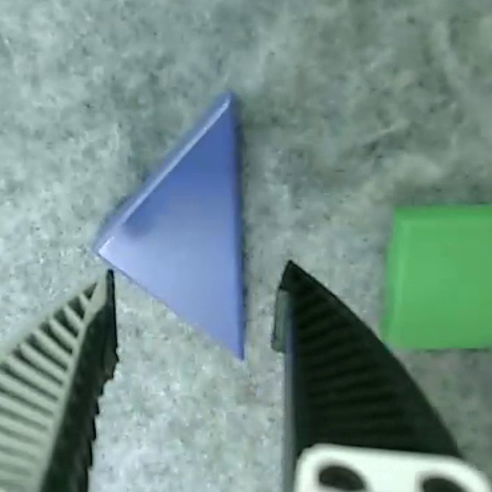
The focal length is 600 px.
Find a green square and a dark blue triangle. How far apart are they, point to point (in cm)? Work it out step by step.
Green square: pixel (472, 275), depth ≈ 14.1 cm
Dark blue triangle: pixel (187, 230), depth ≈ 13.9 cm
Offset in the image plane ≈ 6.7 cm
Depth offset = 14.1 − 13.9 = 0.2 cm
Distance = √(offset in the image plane² + depth offset²) = √(6.7² + 0.2²) = 6.7 cm
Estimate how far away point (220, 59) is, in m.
0.128
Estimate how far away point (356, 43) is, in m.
0.127
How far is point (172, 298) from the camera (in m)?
0.146
